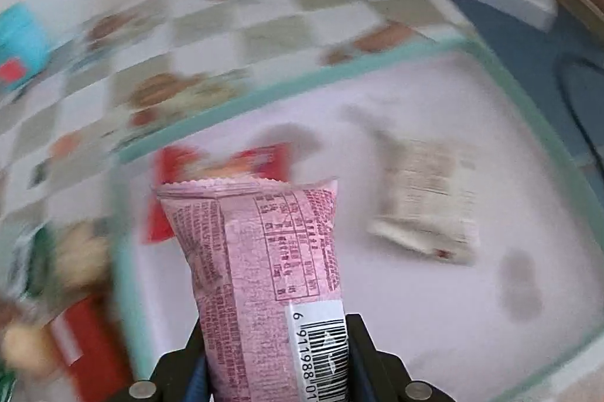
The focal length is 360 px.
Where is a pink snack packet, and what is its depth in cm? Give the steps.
Location: (255, 241)
Edge pixels: (202, 332), (343, 315)
Size in the image = sqrt((343 - 202)**2 + (332 - 315)**2) = 142 px
Actual size ~ 3.9 cm
Depth = focal length * actual size / size in the image = 360 * 3.9 / 142 = 9.9 cm
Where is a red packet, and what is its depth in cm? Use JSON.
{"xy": [176, 162], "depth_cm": 21.3}
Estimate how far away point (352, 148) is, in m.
0.238
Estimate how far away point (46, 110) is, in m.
0.324
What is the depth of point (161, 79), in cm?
30.1
